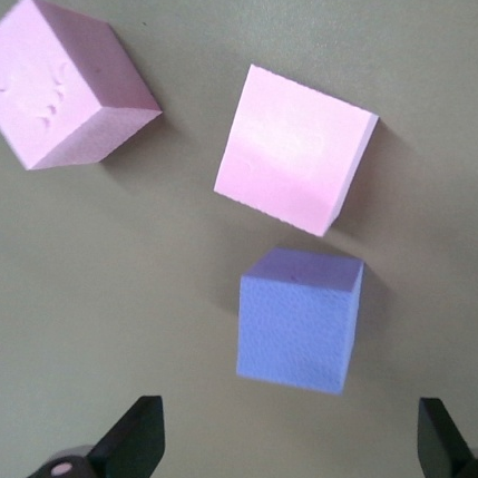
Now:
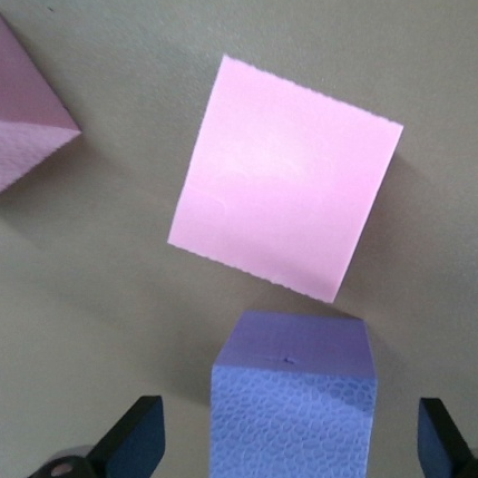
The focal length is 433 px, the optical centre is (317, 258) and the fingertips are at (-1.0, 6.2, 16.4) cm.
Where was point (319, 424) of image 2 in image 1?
[311, 323]
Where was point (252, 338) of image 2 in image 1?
[273, 263]
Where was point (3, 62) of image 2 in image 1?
[114, 65]
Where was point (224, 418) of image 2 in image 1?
[247, 313]
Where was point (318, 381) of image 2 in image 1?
[311, 292]
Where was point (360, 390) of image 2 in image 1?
[340, 300]
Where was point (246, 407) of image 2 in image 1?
[262, 306]
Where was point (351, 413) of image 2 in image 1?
[334, 317]
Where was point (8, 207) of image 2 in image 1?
[113, 165]
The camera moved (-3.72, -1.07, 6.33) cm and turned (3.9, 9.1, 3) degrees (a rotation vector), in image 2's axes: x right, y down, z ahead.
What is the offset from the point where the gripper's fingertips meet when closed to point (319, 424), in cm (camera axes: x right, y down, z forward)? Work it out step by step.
Match in image 1: (311, 323)
Lens distortion: small
With the camera's turn undone = (311, 323) rotated by (-3.9, -9.1, -3) degrees = (245, 357)
Shift in x = 245 - 319 = -74 px
Pixels from centre = 245 - 317 = -72 px
Depth = (focal length * move right - pixels from centre * move ahead) / shift = (433 * (-3.72) - (-72) * 6.33) / (-74) = (-1610.76 - (-455.76)) / (-74) = -1155 / (-74) = 15.6 cm
Right of the camera = (x - centre x) * depth / focal length = (319 - 317) * 15.6 / 433 = 0.1 cm
Down from the camera = (y - centre y) * depth / focal length = (424 - 258) * 15.6 / 433 = 6.0 cm
Offset = (right, down, depth) - fingertips = (0.1, 6.0, 15.6) - (-1.0, 6.2, 16.4) = (1.1, -0.2, -0.8) cm
Between the fingers? yes
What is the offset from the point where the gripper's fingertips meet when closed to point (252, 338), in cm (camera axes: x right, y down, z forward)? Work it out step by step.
Match in image 1: (273, 263)
Lens distortion: small
With the camera's turn undone = (273, 263) rotated by (-3.9, -9.1, -3) degrees = (203, 297)
Shift in x = 203 - 252 = -49 px
Pixels from centre = 203 - 317 = -114 px
Depth = (focal length * move right - pixels from centre * move ahead) / shift = (433 * (-3.72) - (-114) * 6.33) / (-49) = (-1610.76 - (-721.62)) / (-49) = -889.14 / (-49) = 18.1 cm
Right of the camera = (x - centre x) * depth / focal length = (252 - 317) * 18.1 / 433 = -2.7 cm
Down from the camera = (y - centre y) * depth / focal length = (338 - 258) * 18.1 / 433 = 3.3 cm
Offset = (right, down, depth) - fingertips = (-2.7, 3.3, 18.1) - (-1.0, 6.2, 16.4) = (-1.7, -2.9, 1.7) cm
Between the fingers? no
